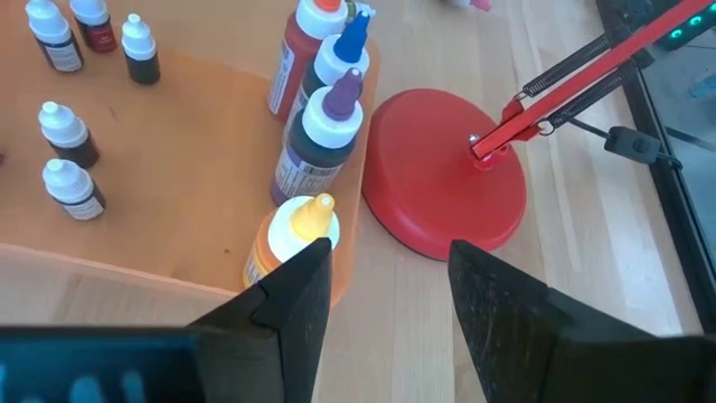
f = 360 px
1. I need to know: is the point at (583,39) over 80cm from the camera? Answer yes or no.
no
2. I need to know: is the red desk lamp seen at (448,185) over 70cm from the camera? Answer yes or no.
no
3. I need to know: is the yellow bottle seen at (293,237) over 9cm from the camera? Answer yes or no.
yes
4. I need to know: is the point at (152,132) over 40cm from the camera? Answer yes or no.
no
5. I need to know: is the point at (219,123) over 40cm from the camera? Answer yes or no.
no
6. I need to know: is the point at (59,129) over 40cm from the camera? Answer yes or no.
no
